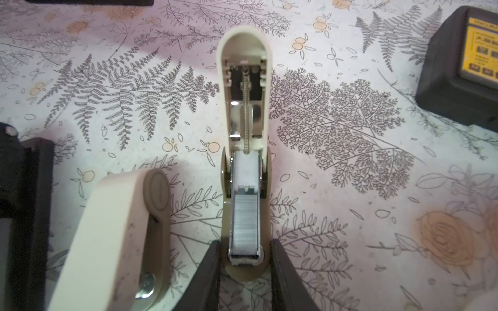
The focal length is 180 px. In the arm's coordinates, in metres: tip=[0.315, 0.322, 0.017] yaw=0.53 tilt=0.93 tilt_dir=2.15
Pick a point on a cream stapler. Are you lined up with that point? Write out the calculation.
Cream stapler: pixel (115, 275)
Where the gripper would land if lowered vertically: (243, 250)
Error right in the picture ~ -0.046 m
Error up in the picture ~ -0.007 m
Picture right, in the arm's axes = (cos(yaw), sin(yaw)) = (cos(0.53), sin(0.53)) = (0.863, 0.506)
Picture up, in the arm's axes = (-sin(yaw), cos(yaw)) = (-0.506, 0.863)
Move = error right * picture right + error up * picture up = -0.046 * (0.863, 0.506) + (-0.007) * (-0.506, 0.863) = (-0.036, -0.029) m
Target = tip + move = (0.315, 0.322) + (-0.036, -0.029) = (0.279, 0.293) m
Distance to move = sqrt((-0.036)**2 + (-0.029)**2) = 0.046 m
Lined up (within 0.02 m)? 0.046 >= 0.02, so no
